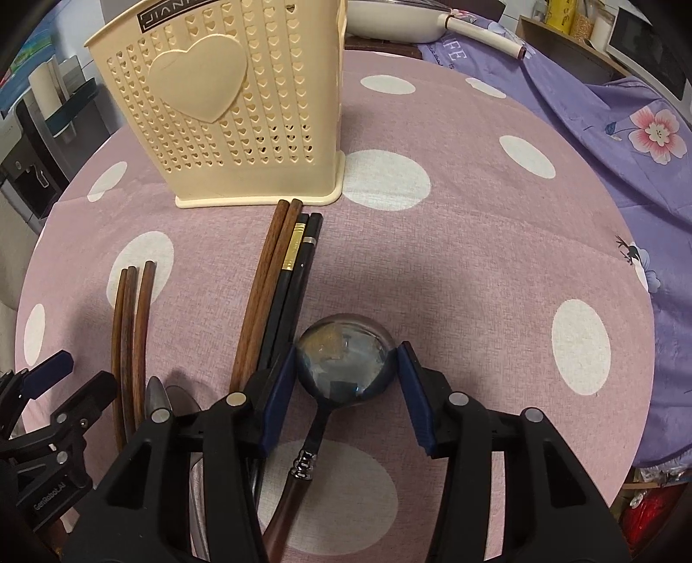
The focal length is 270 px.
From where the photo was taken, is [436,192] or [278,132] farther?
[436,192]

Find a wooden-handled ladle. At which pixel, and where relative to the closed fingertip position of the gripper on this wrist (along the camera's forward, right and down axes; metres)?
[346, 364], offset (-0.022, -0.001, -0.001)

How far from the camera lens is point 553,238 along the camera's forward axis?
162 mm

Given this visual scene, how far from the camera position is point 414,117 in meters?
0.230

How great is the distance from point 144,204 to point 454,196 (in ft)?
0.850

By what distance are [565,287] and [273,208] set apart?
0.707 feet

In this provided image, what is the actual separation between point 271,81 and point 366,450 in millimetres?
177

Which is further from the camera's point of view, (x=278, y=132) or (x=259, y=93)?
(x=278, y=132)

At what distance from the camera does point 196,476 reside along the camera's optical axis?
0.310ft

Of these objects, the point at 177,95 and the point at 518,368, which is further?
the point at 518,368

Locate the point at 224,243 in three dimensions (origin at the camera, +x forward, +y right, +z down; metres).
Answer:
(0.159, -0.078, -0.023)

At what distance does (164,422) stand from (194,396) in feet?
0.216

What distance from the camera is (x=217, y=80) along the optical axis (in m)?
0.088

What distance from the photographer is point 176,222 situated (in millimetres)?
169

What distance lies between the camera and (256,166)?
0.145 m

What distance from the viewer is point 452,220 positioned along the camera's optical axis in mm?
166

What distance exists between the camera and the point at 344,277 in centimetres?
14.7

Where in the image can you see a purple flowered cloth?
(626,143)

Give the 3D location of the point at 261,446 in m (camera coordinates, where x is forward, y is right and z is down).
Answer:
(0.061, -0.023, 0.047)
